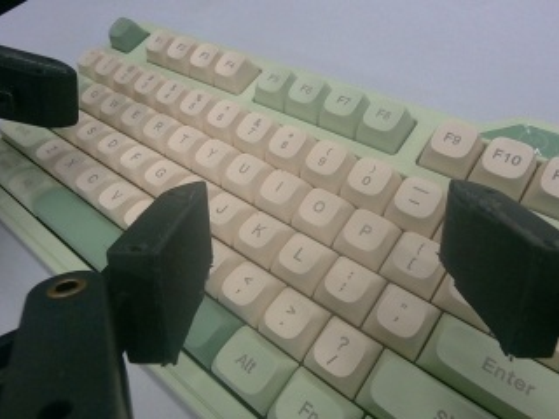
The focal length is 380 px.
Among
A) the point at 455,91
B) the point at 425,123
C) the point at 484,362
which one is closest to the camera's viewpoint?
the point at 484,362

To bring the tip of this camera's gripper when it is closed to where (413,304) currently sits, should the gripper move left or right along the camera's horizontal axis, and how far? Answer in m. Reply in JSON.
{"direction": "right", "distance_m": 0.025}

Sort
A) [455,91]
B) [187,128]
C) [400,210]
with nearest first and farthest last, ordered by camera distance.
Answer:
1. [400,210]
2. [187,128]
3. [455,91]

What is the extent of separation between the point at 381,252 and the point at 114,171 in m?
0.13

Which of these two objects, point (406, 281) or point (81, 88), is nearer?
point (406, 281)

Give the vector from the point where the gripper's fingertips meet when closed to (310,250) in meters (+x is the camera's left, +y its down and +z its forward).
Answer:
(0.004, 0.008, 0.019)

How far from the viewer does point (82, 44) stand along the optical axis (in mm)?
319

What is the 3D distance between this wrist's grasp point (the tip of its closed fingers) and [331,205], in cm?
2.7

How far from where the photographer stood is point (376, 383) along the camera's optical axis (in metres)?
0.10

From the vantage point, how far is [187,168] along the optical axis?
0.17 m

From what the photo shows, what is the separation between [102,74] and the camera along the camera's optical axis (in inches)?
8.59

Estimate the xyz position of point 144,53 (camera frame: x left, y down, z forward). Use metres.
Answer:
(0.081, -0.095, 0.233)

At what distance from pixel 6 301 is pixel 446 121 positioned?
0.686ft

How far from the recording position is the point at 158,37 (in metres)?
0.22

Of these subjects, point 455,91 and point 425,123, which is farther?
point 455,91

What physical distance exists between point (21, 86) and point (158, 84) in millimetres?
64

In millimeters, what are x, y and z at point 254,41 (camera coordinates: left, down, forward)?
(18, -120, 271)

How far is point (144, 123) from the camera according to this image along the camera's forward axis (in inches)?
7.44

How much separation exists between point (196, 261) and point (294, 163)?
0.254 ft

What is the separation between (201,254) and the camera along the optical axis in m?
0.09

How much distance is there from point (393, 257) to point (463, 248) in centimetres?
3.9

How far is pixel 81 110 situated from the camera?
0.21 meters

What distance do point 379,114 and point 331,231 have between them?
5.2 cm

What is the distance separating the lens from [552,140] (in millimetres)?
132

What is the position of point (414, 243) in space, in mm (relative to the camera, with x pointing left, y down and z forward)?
(-44, 11, 122)

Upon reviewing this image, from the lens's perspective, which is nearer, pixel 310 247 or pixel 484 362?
pixel 484 362

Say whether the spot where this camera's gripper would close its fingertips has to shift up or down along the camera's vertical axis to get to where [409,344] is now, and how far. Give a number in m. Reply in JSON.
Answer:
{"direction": "down", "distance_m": 0.032}
